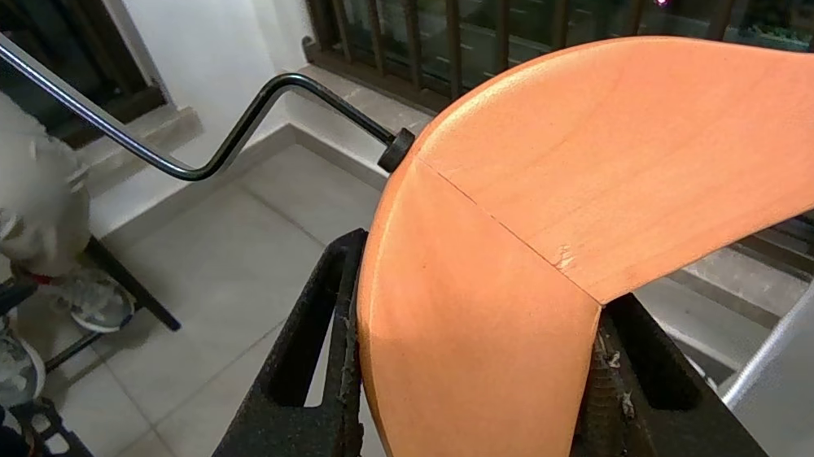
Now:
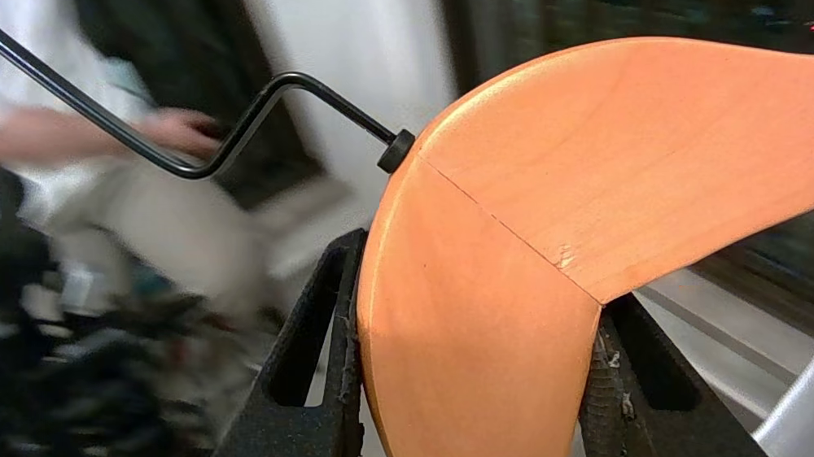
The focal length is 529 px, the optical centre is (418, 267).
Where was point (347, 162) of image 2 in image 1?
[190, 85]
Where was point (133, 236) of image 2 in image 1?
out of view
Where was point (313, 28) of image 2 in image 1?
out of view
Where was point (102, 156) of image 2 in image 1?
out of view
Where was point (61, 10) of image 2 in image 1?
out of view
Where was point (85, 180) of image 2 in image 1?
out of view
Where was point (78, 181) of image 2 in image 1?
out of view
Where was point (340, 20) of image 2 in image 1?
out of view
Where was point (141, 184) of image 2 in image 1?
out of view
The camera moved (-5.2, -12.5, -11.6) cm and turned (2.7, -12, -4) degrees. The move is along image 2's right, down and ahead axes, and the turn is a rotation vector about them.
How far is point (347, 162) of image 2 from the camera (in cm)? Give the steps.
Same point in image 1: (190, 85)
Lens distortion: small
With the camera's turn undone = (190, 85) rotated by (-2.7, 12, 4) degrees = (325, 112)
Parallax in y = 112 - 162 = -50 px
Pixels from centre = 112 - 267 = -155 px
Depth = (focal length * move down - pixels from centre * move ahead) / parallax = (529 * (-12.5) - (-155) * (-11.6)) / (-50) = (-6612.5 - 1798) / (-50) = -8410.5 / (-50) = 168.2 cm
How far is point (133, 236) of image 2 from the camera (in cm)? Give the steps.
Same point in image 1: out of view, so can't triangulate
Estimated depth ≈ 101.1 cm
